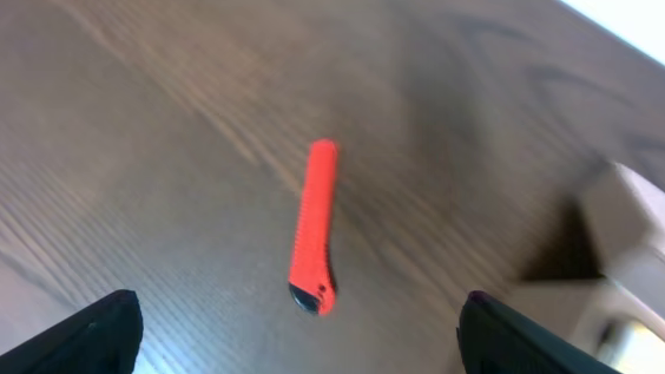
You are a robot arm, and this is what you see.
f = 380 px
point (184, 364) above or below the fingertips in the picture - below
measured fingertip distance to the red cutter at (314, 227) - 22 centimetres
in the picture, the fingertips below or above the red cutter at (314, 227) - below
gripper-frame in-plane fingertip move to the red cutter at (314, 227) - 1 centimetre right, then 10 centimetres down
